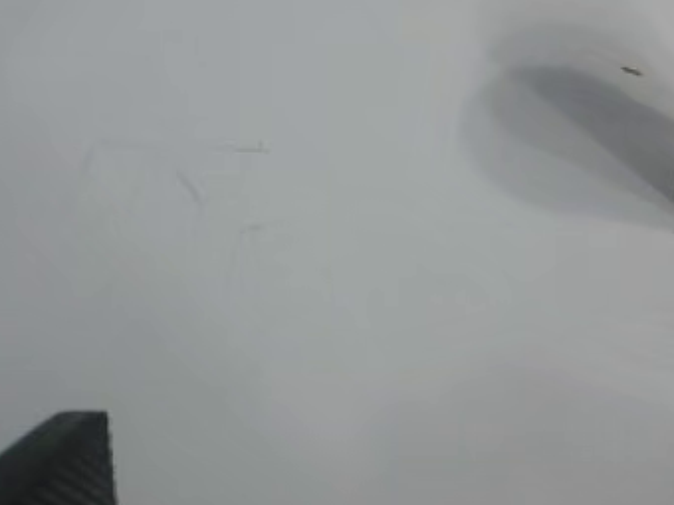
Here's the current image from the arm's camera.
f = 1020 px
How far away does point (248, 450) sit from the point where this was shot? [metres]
0.382 metres

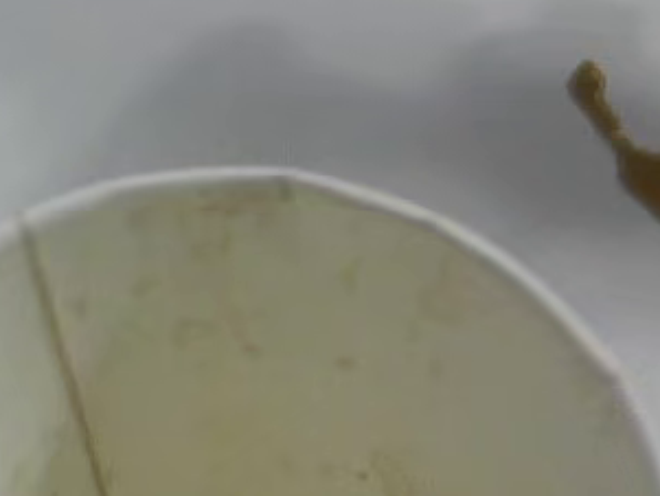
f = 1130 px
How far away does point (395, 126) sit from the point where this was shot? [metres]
0.349 metres

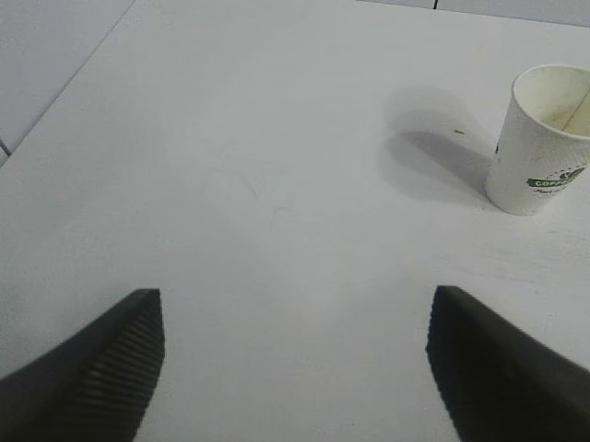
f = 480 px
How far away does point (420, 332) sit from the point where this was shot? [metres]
0.369 metres

